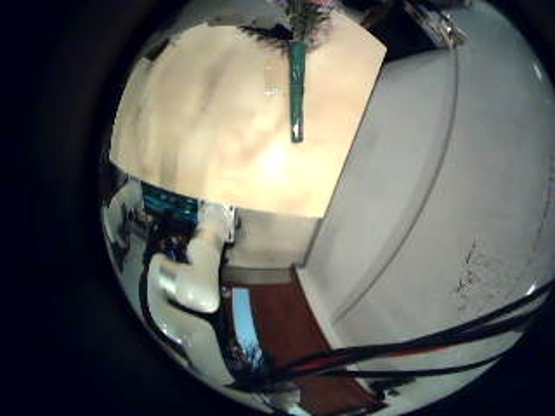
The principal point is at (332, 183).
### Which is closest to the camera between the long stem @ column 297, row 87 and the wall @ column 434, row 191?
the long stem

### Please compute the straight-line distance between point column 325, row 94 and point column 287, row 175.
267 mm

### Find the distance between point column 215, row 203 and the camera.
321 mm

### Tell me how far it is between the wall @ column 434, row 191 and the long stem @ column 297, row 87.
720 mm

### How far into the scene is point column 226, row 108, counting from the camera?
234 mm

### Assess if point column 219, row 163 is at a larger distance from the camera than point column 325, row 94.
no

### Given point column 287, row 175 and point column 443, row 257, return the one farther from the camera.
point column 443, row 257

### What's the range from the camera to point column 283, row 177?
369 mm

